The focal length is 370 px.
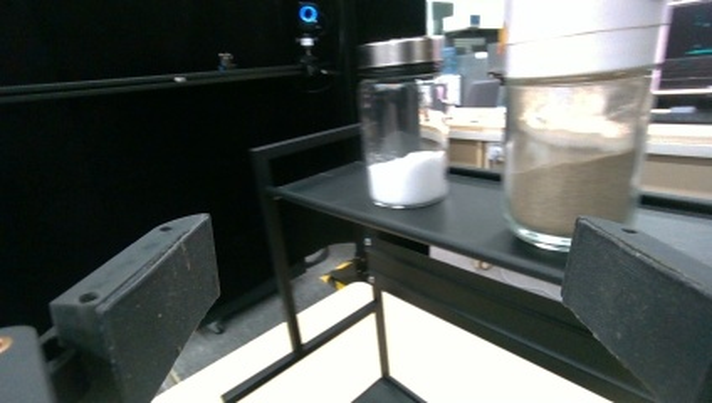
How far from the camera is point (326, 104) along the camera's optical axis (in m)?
1.570

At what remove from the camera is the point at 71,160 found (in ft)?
3.320

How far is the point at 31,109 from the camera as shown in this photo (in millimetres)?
930

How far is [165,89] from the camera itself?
3.722 ft

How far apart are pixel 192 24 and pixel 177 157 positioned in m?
0.423

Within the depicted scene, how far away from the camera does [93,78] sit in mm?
1000

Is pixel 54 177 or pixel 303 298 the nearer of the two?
pixel 54 177

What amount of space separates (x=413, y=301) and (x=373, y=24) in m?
1.209

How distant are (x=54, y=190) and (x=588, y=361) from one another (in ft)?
4.113

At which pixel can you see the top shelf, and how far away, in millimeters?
(469,219), 209 millimeters

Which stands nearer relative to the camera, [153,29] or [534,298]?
[534,298]

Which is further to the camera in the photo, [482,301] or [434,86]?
[482,301]

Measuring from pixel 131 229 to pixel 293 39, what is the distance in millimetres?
884

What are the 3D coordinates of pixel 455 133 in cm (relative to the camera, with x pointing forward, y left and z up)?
(169.9, -46.7, 31.7)

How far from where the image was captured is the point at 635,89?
14.3 centimetres

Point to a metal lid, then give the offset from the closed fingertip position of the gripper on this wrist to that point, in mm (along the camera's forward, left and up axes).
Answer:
(400, 52), offset (109, -18, 97)

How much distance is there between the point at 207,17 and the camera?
1169mm

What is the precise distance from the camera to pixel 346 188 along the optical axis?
0.288 metres

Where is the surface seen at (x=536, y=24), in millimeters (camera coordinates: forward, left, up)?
(149, -75, 73)
